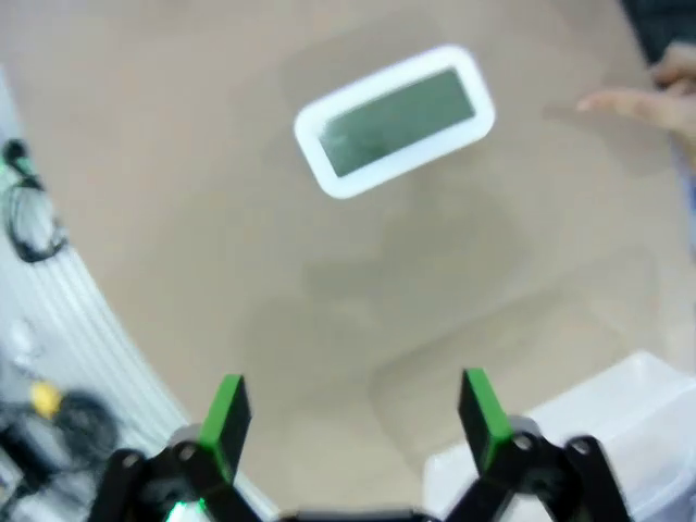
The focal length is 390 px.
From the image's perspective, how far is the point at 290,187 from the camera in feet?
1.051

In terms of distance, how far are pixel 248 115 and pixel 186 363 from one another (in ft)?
0.822

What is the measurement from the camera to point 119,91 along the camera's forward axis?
0.968 ft

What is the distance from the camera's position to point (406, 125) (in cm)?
26.1

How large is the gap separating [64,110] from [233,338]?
0.291 metres

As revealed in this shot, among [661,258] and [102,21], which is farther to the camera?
[661,258]

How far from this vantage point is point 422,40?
280mm

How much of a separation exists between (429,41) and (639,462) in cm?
54.8

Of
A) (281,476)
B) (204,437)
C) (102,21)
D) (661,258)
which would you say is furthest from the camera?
(281,476)

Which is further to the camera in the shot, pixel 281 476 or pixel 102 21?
pixel 281 476

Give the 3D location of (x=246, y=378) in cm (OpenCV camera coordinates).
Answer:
(-10.3, 11.0, 37.9)

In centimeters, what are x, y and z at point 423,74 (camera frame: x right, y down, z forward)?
(5.2, -13.4, 24.8)

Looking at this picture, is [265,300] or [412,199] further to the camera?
[265,300]

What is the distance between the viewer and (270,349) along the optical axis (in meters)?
0.367

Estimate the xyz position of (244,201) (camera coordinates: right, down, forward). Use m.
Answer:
(-0.088, -0.057, 0.325)

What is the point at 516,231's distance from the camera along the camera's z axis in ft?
1.065

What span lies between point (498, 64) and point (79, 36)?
1.293ft

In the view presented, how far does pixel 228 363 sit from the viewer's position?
37.4cm

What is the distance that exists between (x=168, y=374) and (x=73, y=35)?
0.372 m

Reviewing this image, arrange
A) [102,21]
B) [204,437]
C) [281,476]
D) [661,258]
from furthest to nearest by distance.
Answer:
[281,476] > [661,258] > [102,21] > [204,437]

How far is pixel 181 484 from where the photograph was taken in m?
0.089

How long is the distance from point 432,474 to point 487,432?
1.053 ft

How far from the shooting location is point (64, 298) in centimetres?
51.3
